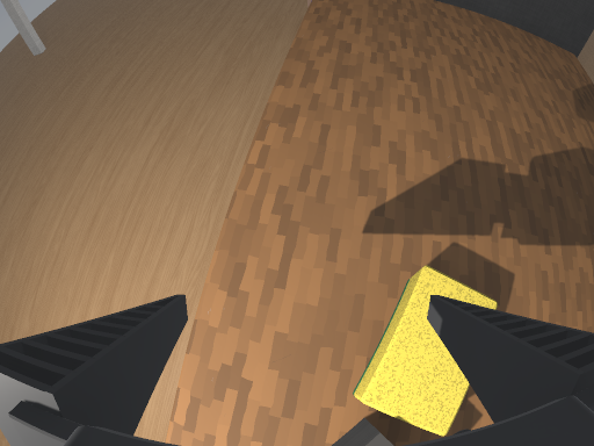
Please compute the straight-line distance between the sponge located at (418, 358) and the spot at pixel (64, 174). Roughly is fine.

146 centimetres

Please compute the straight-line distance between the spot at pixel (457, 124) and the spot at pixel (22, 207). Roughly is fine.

162 centimetres

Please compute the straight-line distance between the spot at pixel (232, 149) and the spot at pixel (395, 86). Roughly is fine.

83 centimetres

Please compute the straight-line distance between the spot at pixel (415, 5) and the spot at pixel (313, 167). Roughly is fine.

43 centimetres

